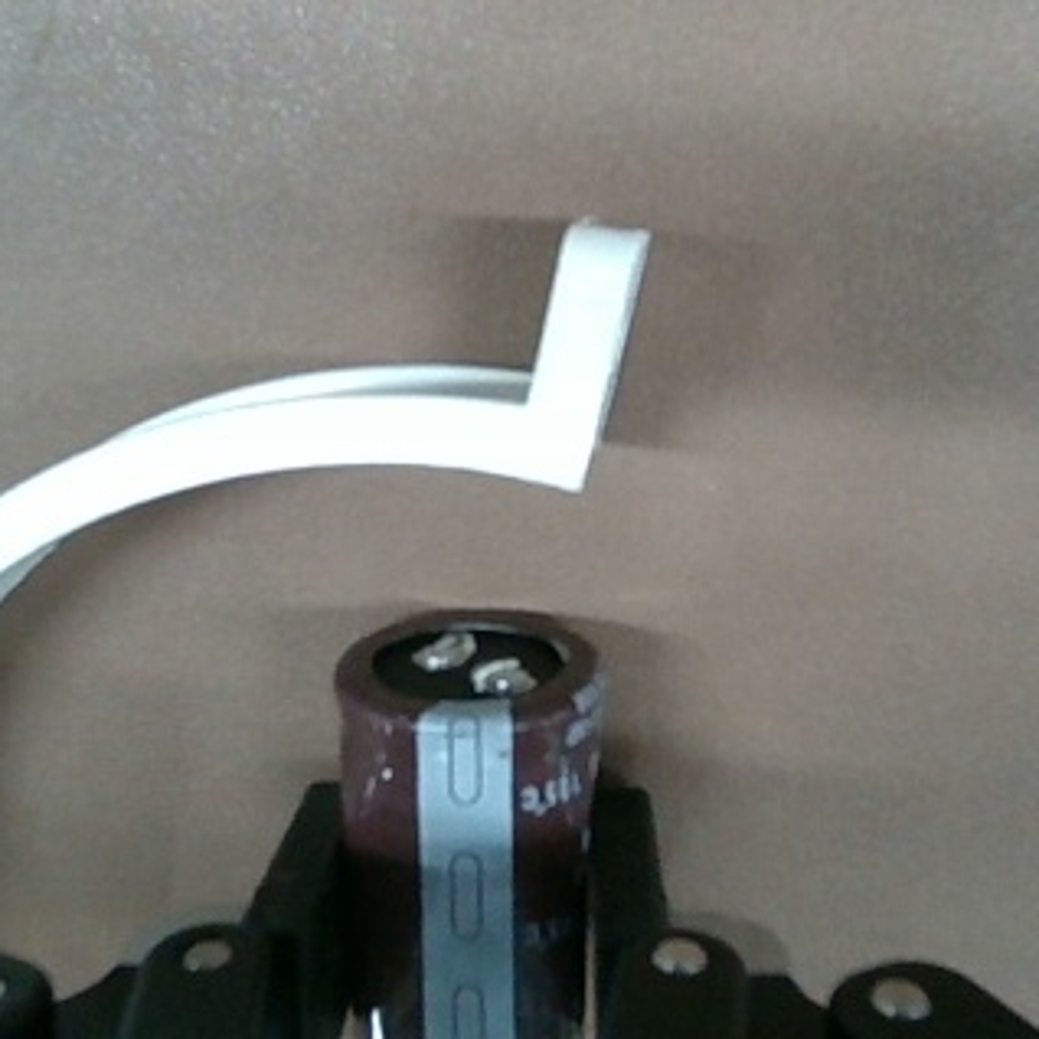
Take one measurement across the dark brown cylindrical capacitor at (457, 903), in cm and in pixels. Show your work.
Physical span ~ 2.5 cm
Edges: (354, 903), (583, 903)
Span in the image = 583 - 354 = 229 px
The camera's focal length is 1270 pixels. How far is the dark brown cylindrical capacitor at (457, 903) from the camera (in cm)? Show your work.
Depth = focal length * physical span / span in the image = 1270 * 2.5 / 229 = 13.9 cm
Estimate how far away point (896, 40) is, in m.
0.14
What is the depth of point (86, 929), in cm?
17.1
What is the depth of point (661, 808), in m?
0.16
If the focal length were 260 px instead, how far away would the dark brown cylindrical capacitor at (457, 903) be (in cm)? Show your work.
Depth = focal length * physical span / span in the image = 260 * 2.5 / 229 = 2.8 cm
